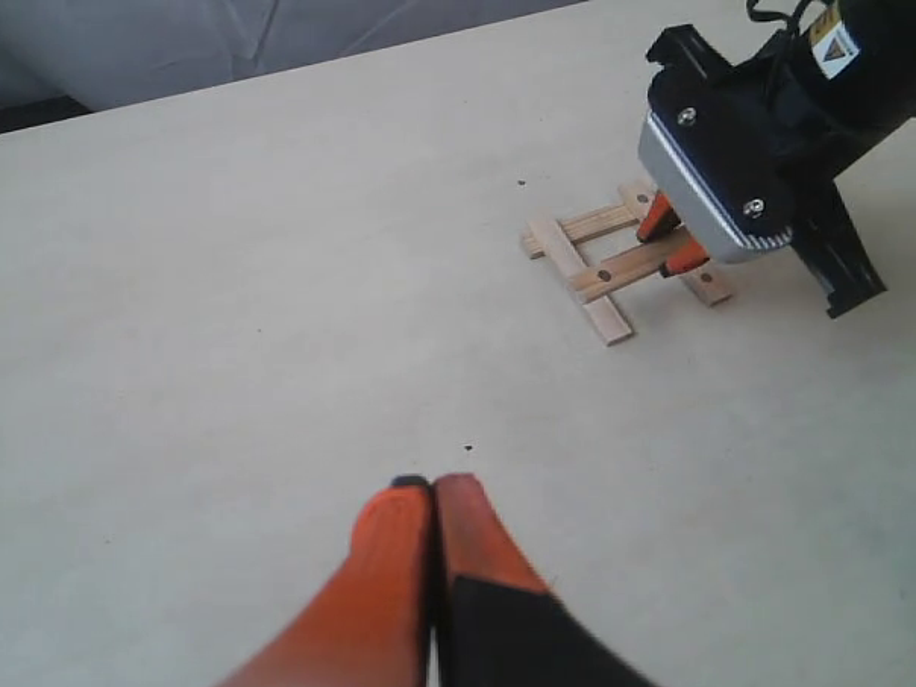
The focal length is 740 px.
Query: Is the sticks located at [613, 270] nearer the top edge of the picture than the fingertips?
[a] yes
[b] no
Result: a
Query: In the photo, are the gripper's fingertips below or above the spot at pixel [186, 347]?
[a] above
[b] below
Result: b
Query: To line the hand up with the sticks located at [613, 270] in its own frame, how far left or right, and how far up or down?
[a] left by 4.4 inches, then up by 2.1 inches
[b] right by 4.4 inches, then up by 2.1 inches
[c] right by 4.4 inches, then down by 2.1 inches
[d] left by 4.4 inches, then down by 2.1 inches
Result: c
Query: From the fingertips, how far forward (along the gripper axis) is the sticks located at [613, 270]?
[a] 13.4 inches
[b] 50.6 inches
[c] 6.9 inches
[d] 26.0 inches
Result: a
